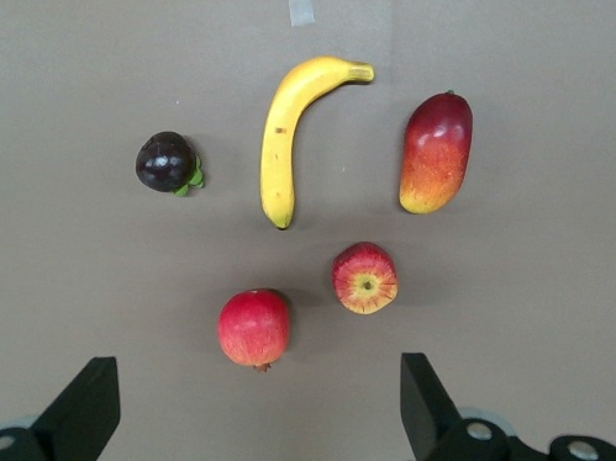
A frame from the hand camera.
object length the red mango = 113 mm.
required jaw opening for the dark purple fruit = 62 mm.
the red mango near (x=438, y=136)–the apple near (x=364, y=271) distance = 148 mm.
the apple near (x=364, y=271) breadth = 62 mm.
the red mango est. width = 60 mm.
